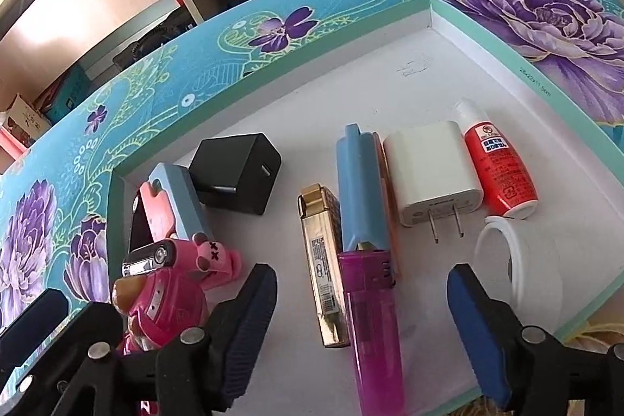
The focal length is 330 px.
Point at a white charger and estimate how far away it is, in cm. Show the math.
Position in the image: (435, 180)
Opposite edges: (394, 191), (476, 173)
Size in pixels = sqrt((476 - 394)^2 + (191 - 173)^2) = 84 px
Real size ≈ 4.0 cm
Depth = focal length * real size / size in pixels = 330 * 4.0 / 84 = 15.7 cm
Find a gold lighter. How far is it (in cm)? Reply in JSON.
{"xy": [317, 204], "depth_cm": 16.6}
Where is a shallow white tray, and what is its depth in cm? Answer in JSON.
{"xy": [404, 74], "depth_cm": 22.7}
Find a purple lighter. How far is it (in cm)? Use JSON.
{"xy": [368, 285], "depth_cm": 12.1}
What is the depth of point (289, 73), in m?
0.233
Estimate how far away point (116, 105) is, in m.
0.299
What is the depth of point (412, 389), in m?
0.132
